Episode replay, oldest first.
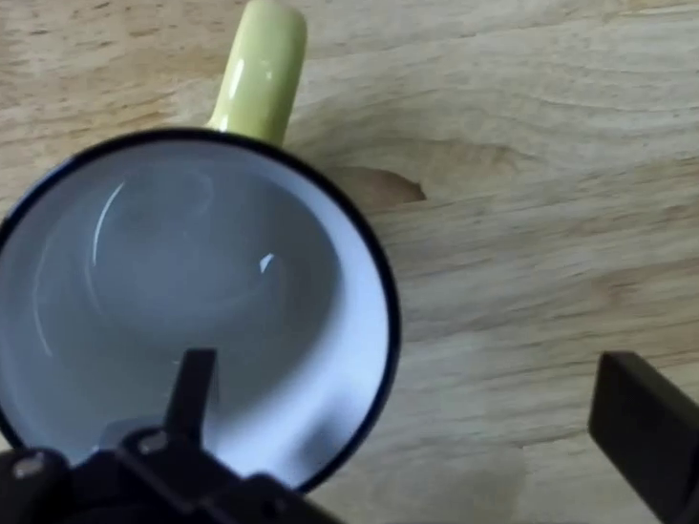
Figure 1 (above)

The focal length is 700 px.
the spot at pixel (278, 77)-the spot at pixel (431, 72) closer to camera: the spot at pixel (278, 77)
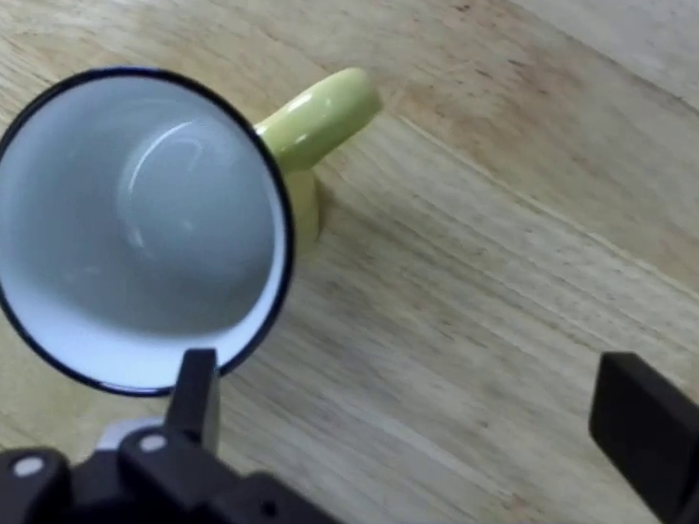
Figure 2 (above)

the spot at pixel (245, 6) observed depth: 26.7 cm
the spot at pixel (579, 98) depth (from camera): 26.0 cm
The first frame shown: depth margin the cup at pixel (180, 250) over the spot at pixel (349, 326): 3.7 cm
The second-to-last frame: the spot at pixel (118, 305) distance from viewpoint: 22.3 cm
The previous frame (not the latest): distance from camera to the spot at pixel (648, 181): 25.9 cm
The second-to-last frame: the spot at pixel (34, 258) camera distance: 16.1 cm
